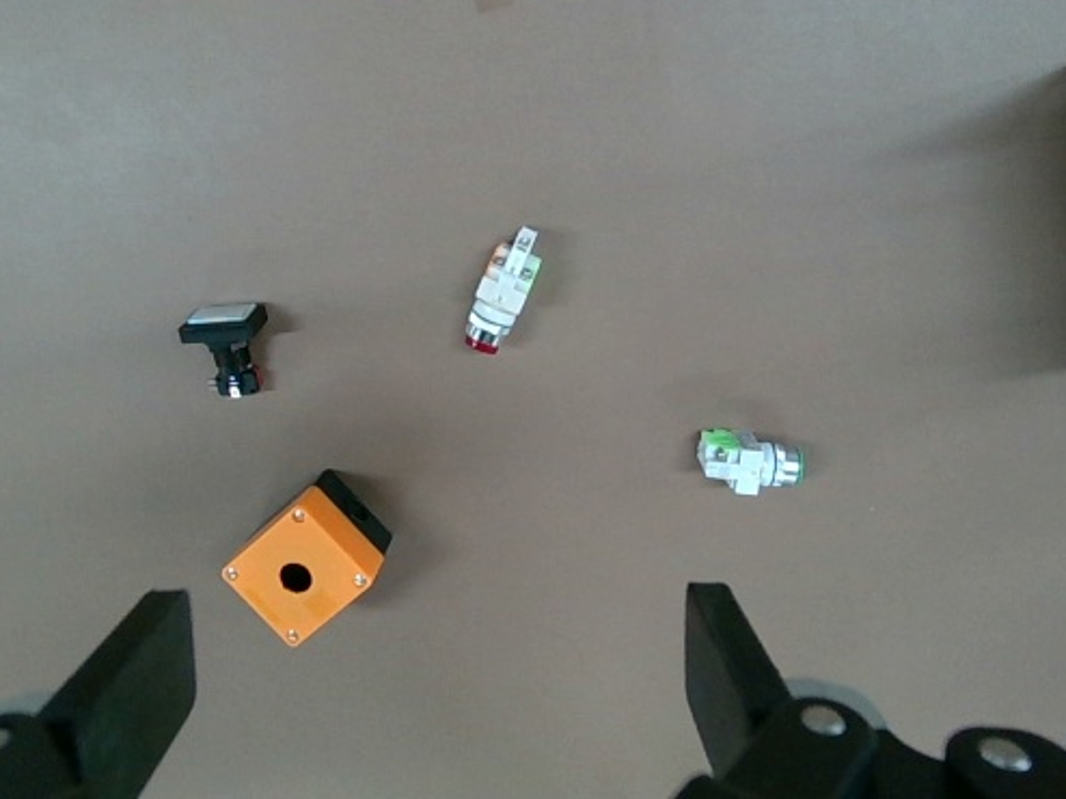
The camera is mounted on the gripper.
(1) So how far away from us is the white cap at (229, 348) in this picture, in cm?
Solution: 56.2 cm
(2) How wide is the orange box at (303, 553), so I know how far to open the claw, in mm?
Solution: 97 mm
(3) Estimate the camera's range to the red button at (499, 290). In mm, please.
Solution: 522 mm
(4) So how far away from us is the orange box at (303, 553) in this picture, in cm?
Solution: 54.3 cm
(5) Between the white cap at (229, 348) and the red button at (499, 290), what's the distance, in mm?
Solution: 190 mm
